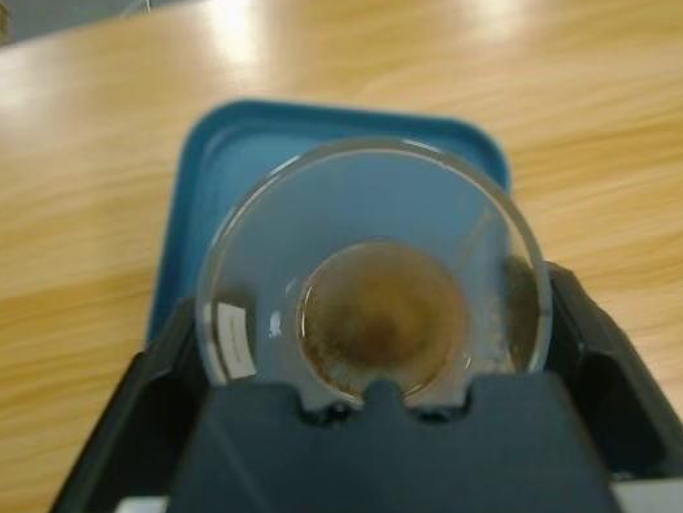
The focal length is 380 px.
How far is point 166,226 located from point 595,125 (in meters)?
0.235

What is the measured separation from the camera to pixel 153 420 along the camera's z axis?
0.081 metres

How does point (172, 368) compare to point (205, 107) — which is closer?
point (172, 368)

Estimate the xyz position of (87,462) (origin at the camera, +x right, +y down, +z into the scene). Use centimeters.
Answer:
(-4.4, 3.6, 6.7)

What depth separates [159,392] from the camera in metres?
0.082

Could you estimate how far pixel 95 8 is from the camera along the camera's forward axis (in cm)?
126.4

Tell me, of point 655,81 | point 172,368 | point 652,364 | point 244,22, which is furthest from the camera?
point 244,22

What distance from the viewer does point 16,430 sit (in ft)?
0.696

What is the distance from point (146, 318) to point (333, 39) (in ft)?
0.618

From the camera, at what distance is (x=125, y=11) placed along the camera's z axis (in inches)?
49.00

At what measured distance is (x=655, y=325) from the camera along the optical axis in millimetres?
177

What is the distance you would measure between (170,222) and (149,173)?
1.47 inches

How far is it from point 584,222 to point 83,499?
0.727 ft

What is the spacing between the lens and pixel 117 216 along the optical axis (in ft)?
0.760

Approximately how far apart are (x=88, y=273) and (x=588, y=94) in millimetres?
291

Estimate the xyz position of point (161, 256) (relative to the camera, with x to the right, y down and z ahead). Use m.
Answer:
(-0.094, 0.001, 0.214)

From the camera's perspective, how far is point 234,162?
0.230 metres

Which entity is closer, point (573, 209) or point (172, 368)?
point (172, 368)

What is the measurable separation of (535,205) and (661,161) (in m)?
0.071

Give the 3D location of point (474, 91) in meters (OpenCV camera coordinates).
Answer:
(0.074, -0.090, 0.218)

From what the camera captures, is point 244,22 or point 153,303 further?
point 244,22

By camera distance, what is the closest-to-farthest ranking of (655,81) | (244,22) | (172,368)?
1. (172,368)
2. (655,81)
3. (244,22)

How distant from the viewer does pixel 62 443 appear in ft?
0.678
